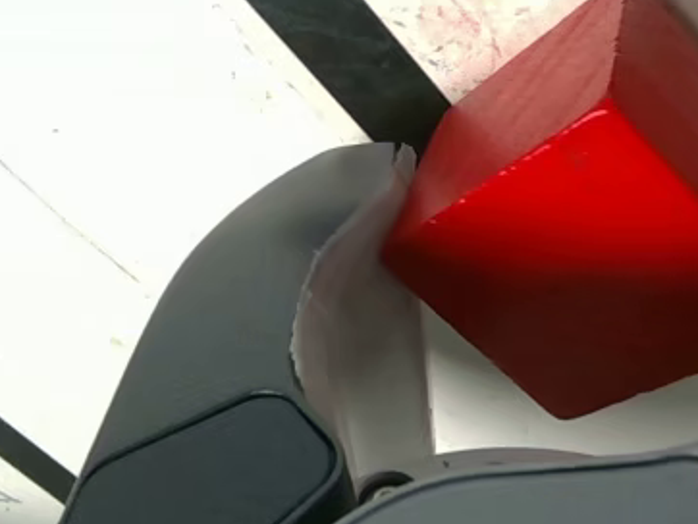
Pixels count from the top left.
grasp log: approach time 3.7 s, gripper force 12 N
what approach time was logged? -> 3.7 s
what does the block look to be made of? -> It looks like painted wood.
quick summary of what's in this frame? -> A close-up of a dark grey gripper finger next to a red block, over a marked white surface with black stripes.
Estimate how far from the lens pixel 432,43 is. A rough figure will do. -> roughly 13cm
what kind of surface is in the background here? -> It's a white, scuffed surface with black stripes on it.
